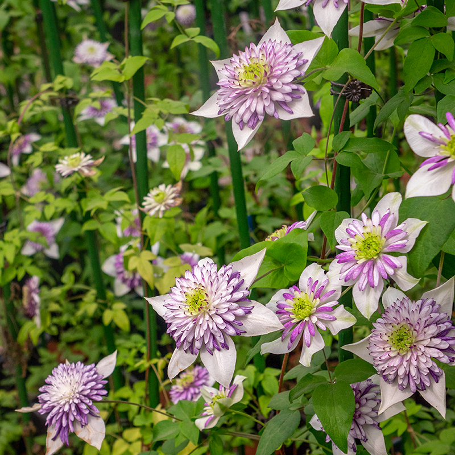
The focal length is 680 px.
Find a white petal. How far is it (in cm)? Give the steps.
Location: (220, 363)
Edge pixels: (223, 386), (226, 336)
Size in the image = sqrt((226 - 223)^2 + (386 - 336)^2) = 50 px
Real size ≈ 3.6 cm
Depth = focal length * real size / size in the image = 680 * 3.6 / 50 = 49.0 cm
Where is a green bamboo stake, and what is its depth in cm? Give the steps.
Location: (343, 173)
Edge pixels: (346, 8), (346, 358)
Size in the image = 358 - 8 = 350 px
Real size ≈ 28.8 cm
Depth = focal length * real size / size in the image = 680 * 28.8 / 350 = 56.0 cm
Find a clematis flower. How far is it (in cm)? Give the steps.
Location: (213, 314)
Edge pixels: (171, 378), (264, 248)
Size in the image = sqrt((264 - 171)^2 + (378 - 248)^2) = 160 px
Real size ≈ 11.7 cm
Depth = focal length * real size / size in the image = 680 * 11.7 / 160 = 49.7 cm
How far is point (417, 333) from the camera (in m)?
0.478
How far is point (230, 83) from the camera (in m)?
0.498
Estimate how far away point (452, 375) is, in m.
0.521
